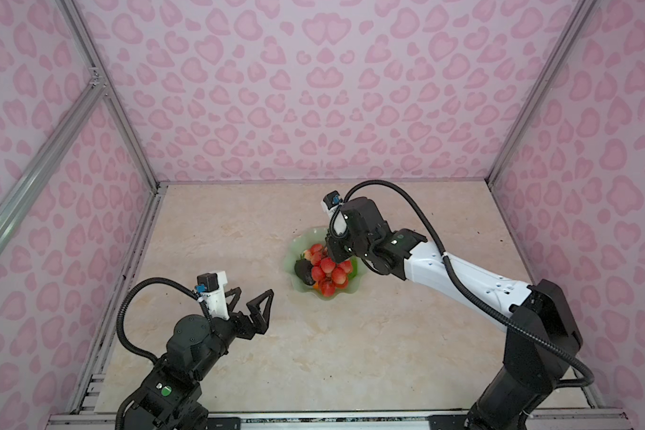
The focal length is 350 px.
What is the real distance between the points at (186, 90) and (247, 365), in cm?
75.5
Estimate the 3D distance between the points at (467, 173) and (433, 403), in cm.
78.5
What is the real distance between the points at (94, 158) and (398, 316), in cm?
91.0
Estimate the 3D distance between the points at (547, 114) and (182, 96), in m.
1.037
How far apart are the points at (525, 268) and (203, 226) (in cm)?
98.4
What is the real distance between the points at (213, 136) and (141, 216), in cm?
37.4
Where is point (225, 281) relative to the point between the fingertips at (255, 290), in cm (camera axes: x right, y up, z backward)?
-4.5, 3.7, 8.7
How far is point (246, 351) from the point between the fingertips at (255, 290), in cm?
20.6
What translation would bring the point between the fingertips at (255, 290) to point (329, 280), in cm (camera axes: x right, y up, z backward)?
16.8, -0.2, -12.0
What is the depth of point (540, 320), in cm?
45.0
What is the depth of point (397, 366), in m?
0.843
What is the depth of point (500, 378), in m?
0.559
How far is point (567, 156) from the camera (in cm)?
94.0
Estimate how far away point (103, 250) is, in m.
0.992
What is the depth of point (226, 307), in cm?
66.5
